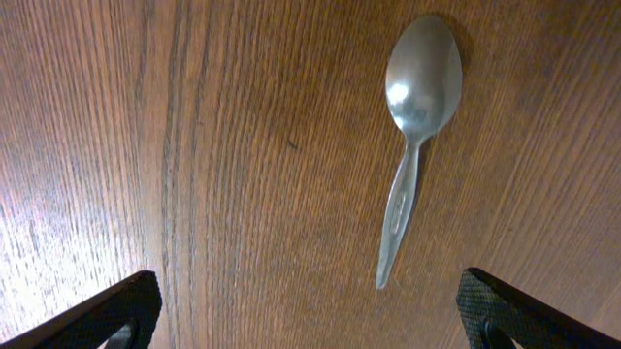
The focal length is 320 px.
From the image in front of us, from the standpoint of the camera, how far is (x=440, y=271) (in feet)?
0.58

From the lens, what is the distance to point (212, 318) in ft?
0.55

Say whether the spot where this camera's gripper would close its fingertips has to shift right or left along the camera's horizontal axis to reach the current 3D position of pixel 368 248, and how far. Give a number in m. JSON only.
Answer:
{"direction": "right", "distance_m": 0.030}

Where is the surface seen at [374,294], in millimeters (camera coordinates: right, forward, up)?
(35, 176, -67)

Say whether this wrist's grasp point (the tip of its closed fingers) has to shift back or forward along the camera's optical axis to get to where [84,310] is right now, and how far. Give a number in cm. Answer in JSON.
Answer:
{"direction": "back", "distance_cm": 2.8}

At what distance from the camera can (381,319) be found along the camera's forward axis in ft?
0.61

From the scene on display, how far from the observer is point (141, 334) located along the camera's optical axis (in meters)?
0.09

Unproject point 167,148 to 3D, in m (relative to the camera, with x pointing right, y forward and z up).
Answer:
(-0.059, 0.128, 0.011)

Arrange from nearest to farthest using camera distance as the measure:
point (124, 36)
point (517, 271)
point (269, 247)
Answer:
1. point (124, 36)
2. point (269, 247)
3. point (517, 271)

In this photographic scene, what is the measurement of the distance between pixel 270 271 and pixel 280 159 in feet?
0.20

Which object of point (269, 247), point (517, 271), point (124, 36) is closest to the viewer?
point (124, 36)

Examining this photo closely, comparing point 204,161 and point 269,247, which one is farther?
point 269,247

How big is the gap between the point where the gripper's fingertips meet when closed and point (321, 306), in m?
0.09

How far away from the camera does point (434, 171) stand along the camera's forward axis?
15.0 centimetres

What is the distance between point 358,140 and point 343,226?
4.4 centimetres

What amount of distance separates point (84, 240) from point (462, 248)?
0.19m

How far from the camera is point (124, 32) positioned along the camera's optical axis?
0.361ft

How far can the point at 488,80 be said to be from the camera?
5.34 inches

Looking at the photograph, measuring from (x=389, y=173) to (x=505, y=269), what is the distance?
0.10 meters

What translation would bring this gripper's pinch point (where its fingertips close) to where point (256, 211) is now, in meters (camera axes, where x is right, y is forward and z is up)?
(-0.024, 0.050, 0.017)

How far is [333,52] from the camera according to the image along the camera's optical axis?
123 mm

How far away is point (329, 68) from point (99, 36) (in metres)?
0.08

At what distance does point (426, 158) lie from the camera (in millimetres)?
146

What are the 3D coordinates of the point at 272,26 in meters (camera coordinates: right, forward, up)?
(-0.015, 0.116, 0.055)

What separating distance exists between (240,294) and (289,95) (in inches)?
4.13

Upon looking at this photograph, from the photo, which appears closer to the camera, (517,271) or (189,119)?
(189,119)

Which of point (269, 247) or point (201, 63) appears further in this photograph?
point (269, 247)
